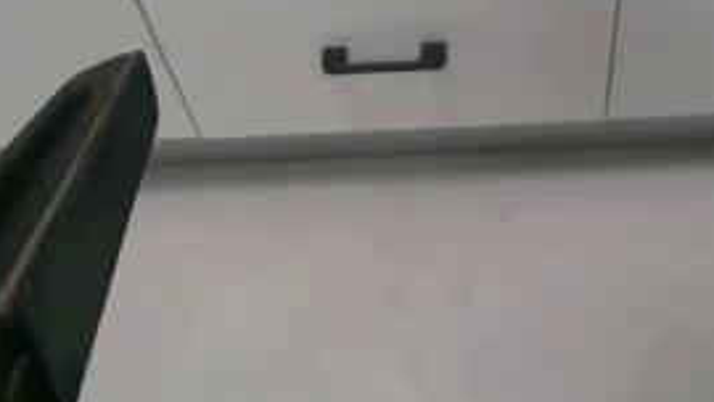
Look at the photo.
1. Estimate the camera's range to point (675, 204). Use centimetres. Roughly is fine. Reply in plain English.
Point (675, 204) is at a depth of 85 cm.
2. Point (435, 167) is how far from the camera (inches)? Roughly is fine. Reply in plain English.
The estimated depth of point (435, 167) from the camera is 36 in.
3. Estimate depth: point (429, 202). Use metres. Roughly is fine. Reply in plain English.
The camera is separated from point (429, 202) by 0.89 m.
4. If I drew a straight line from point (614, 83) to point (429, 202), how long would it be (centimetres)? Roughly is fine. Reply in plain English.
The 3D distance between point (614, 83) and point (429, 202) comes to 23 cm.
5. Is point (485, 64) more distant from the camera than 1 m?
no
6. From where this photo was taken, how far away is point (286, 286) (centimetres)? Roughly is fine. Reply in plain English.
From the lens, point (286, 286) is about 86 cm away.
